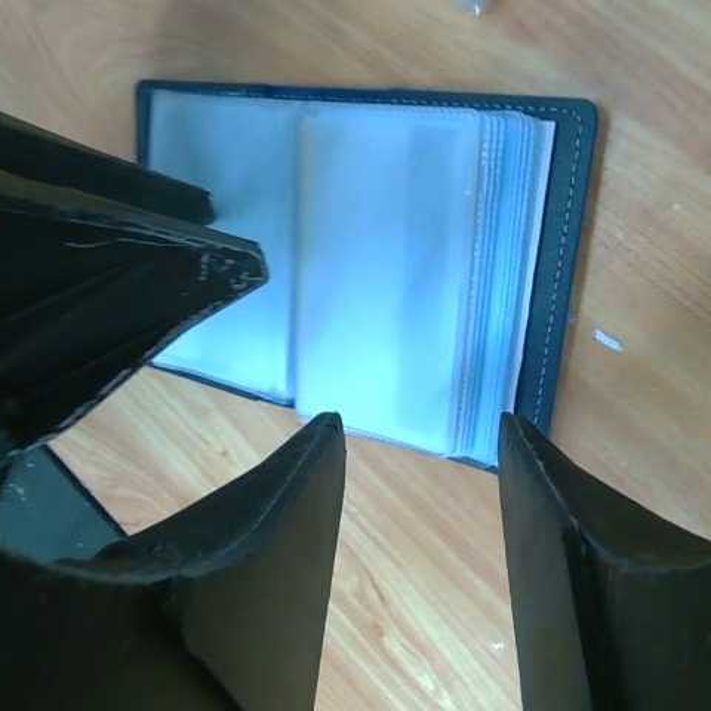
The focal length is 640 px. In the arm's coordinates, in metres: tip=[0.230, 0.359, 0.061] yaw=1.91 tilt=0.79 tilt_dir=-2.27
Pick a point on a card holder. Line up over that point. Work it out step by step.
Card holder: at (419, 325)
Spot straight below the gripper: (464, 386)
Error right in the picture: about -0.014 m
Error up in the picture: about 0.017 m
Picture right, in the arm's axes = (cos(yaw), sin(yaw)) = (cos(1.91), sin(1.91)) = (-0.333, 0.943)
Picture up, in the arm's axes = (-sin(yaw), cos(yaw)) = (-0.943, -0.333)
Move = error right * picture right + error up * picture up = -0.014 * (-0.333, 0.943) + 0.017 * (-0.943, -0.333) = (-0.011, -0.019) m
Goal = tip + move = (0.230, 0.359) + (-0.011, -0.019) = (0.219, 0.340) m
Distance to move = sqrt((-0.011)^2 + (-0.019)^2) = 0.022 m
Lined up to begin with (within 0.02 m)? 0.022 >= 0.02, so no
